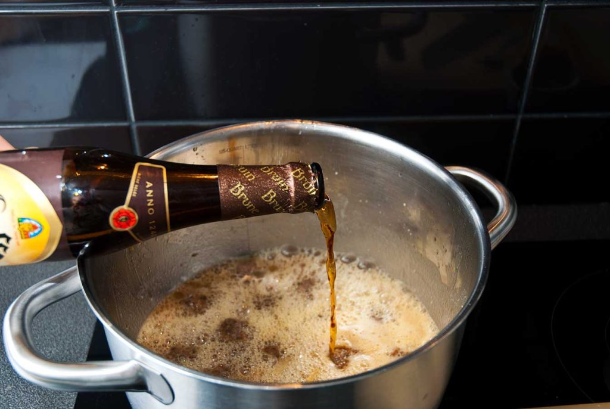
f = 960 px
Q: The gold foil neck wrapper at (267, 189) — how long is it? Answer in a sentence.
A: A ruler laid along the gold foil neck wrapper at (267, 189) would read about 2.2 in.
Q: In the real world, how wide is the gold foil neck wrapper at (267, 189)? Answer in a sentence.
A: From the image, the width of the gold foil neck wrapper at (267, 189) is estimated at 1.0 in.
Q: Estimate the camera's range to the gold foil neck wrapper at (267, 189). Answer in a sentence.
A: The photo places the gold foil neck wrapper at (267, 189) at a depth of 21.0 in.
